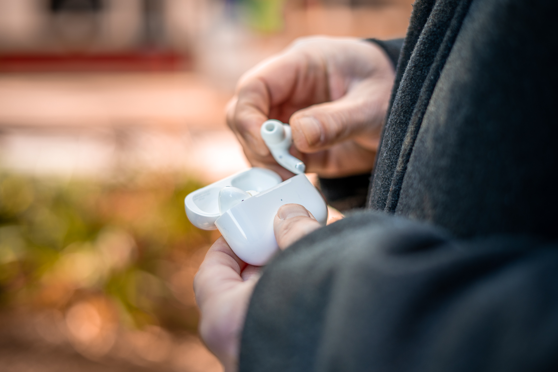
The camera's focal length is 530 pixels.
[INFO] range to the white wireless earbud at pixel x=281, y=145 (centimetres): 26.4
[INFO] depth reading for the open case lid (centimetres): 24.6
[INFO] distant one of the surface at x=354, y=174, the surface at x=291, y=262: surface at x=354, y=174
[INFO] the surface at x=325, y=181 camera distance (centimetres): 32.4
